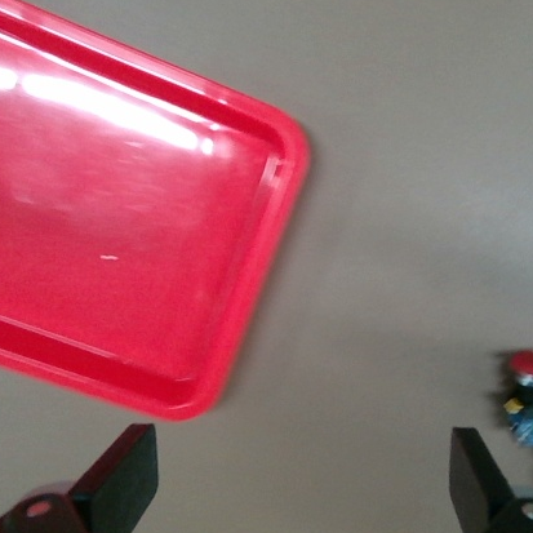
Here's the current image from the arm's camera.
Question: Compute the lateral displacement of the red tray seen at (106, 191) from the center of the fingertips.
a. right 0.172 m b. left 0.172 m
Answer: b

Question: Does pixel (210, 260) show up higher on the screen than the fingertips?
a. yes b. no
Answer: a

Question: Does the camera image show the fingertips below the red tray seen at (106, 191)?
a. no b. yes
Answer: b

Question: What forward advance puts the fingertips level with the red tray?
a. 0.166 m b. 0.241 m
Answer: b

